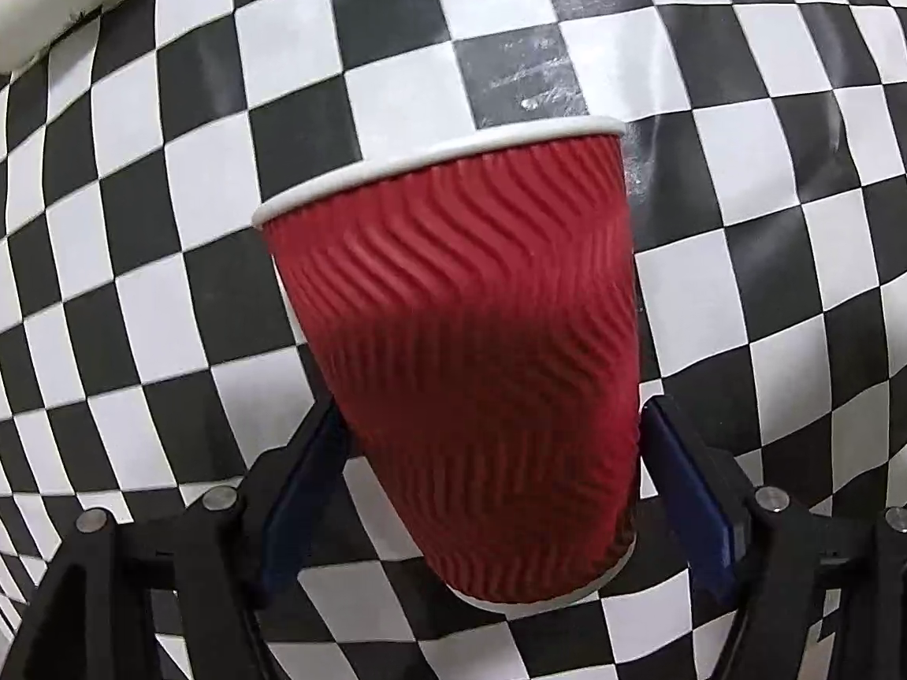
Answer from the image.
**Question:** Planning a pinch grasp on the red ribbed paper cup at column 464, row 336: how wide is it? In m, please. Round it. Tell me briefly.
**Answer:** Best guess: 0.06 m.

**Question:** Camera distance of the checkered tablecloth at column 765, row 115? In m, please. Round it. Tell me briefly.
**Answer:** Depth: 0.13 m.

